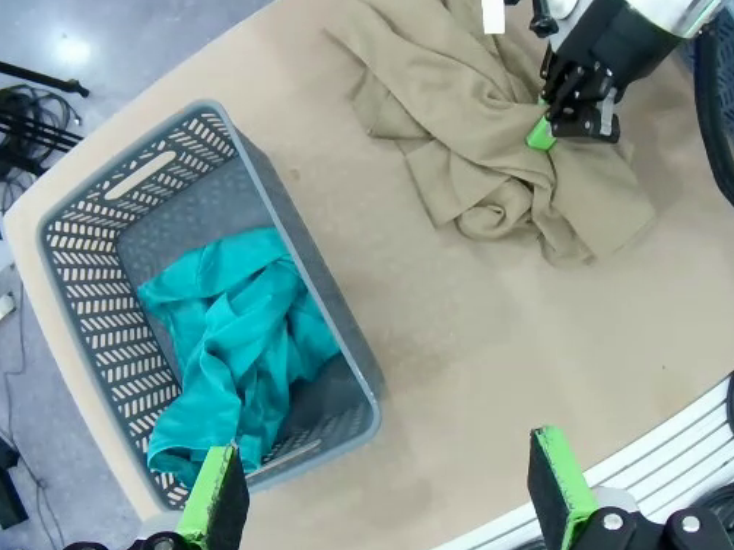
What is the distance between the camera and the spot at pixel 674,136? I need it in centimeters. 46.5 cm
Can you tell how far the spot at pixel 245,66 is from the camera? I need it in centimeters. 52.8 cm
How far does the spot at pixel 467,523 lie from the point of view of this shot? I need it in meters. 0.497 m
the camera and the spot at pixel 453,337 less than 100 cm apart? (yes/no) yes
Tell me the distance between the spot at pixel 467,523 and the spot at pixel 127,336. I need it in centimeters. 39.5 cm
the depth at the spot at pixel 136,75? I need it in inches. 58.9 in
